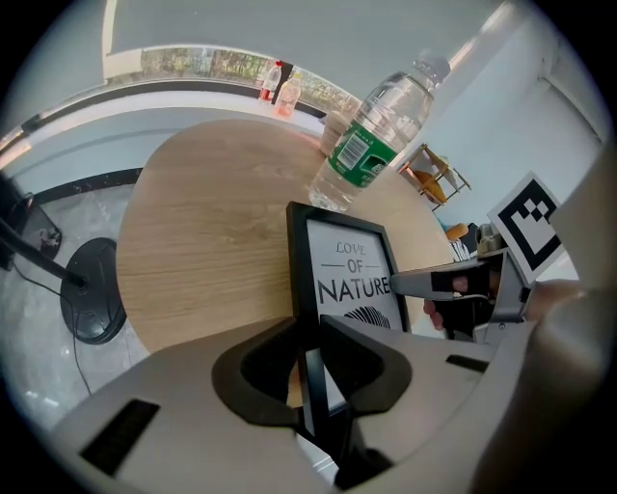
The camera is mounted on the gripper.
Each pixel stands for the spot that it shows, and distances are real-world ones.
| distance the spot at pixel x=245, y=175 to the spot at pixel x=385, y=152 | 7.2 inches |
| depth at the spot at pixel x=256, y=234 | 6.1 inches |
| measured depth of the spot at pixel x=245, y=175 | 7.4 inches |
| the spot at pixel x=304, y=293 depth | 4.4 inches |
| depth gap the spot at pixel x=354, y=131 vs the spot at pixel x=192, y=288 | 1.1 inches |
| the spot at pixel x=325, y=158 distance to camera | 12.7 inches |
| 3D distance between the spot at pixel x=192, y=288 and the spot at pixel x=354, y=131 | 8.8 inches |
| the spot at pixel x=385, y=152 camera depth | 5.3 inches |
